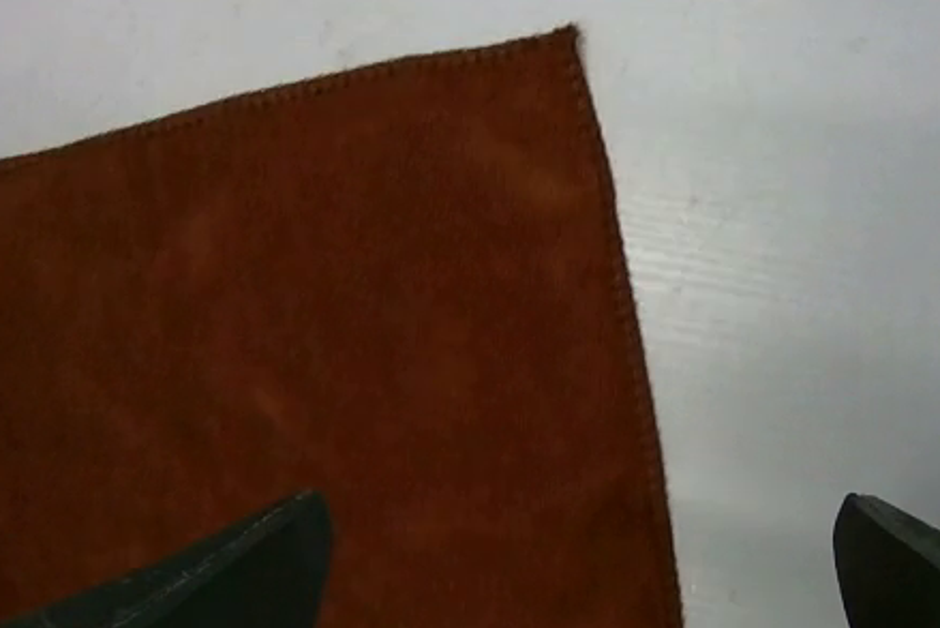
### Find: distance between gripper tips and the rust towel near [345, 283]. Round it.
It's 14 cm.

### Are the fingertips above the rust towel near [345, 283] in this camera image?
No.

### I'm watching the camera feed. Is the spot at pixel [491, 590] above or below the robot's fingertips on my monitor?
The spot at pixel [491, 590] appears below the robot's fingertips in the image.

